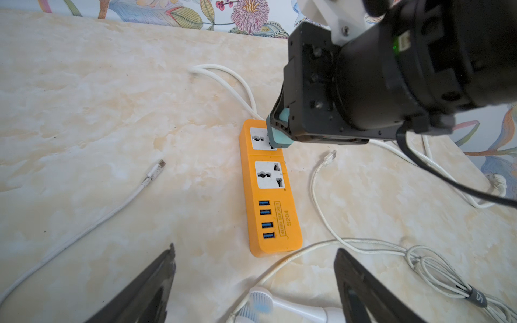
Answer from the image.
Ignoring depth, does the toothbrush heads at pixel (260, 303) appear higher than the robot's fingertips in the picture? No.
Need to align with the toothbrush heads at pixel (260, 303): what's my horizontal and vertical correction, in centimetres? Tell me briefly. About 0 cm to the right and 11 cm down.
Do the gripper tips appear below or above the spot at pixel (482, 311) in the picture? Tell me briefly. In the picture, the gripper tips are above the spot at pixel (482, 311).
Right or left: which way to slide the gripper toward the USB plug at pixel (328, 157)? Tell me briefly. From what I can see, right.
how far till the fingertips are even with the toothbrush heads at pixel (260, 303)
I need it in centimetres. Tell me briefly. 3 cm forward.
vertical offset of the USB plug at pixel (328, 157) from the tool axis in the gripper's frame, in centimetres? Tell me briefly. Move the gripper 4 cm down.
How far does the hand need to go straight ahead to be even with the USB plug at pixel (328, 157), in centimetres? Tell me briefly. About 20 cm along the axis.
